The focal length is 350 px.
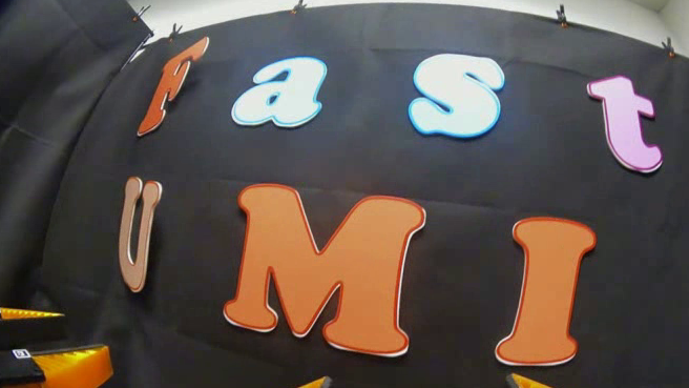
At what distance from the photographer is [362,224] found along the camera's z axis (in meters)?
0.559

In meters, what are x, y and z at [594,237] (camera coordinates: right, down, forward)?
(0.401, 0.061, 0.449)

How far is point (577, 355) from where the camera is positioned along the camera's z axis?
0.398 metres

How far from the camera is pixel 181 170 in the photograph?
2.462ft

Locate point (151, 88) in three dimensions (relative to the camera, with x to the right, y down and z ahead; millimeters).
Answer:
(-633, -414, 949)

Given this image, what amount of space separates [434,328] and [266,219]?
36.3 centimetres

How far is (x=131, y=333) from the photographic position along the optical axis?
69.0 centimetres

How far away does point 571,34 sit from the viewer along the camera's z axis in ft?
1.932

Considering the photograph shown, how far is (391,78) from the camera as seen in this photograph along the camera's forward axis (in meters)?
0.647

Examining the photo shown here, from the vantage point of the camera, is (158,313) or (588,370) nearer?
(588,370)

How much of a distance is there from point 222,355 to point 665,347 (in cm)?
84.9

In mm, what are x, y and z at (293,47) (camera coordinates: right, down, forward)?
(-135, -405, 768)

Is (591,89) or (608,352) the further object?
(591,89)

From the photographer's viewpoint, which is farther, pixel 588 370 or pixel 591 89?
pixel 591 89

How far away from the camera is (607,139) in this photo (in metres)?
0.493

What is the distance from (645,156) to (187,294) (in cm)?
96.1

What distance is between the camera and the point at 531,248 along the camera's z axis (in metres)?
0.471

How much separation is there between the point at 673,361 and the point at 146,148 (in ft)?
4.329

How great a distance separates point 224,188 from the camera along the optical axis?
0.688 m

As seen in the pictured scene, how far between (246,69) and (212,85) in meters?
0.100

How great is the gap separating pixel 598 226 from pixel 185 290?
2.627 ft
